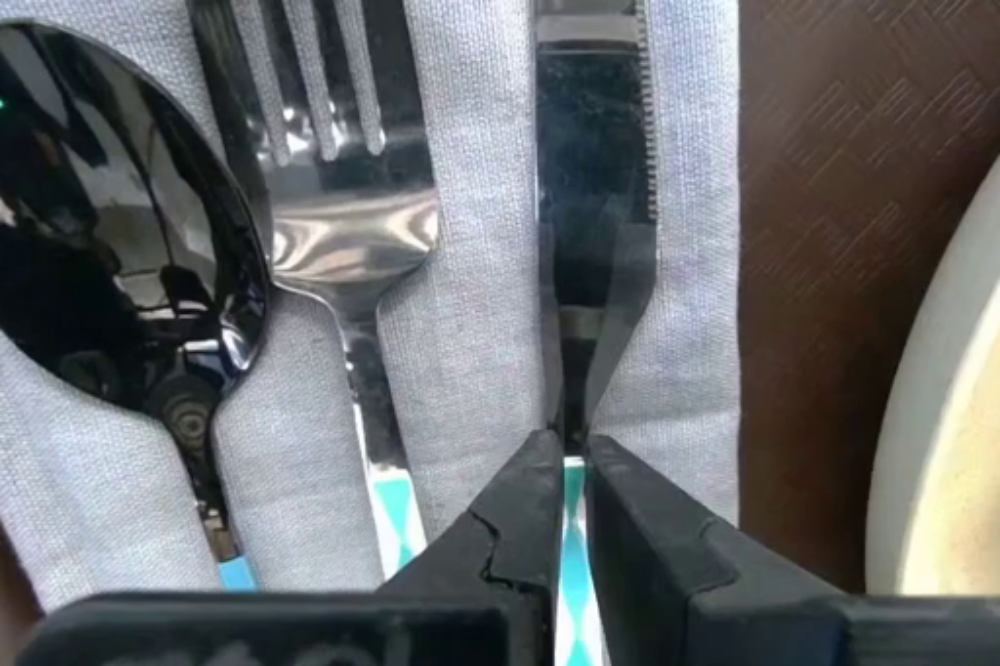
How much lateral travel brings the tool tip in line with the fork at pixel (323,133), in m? Probably 0.037 m to the left.
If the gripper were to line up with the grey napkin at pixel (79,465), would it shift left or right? Left, I think.
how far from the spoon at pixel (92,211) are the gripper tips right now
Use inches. It measures 3.1 in.
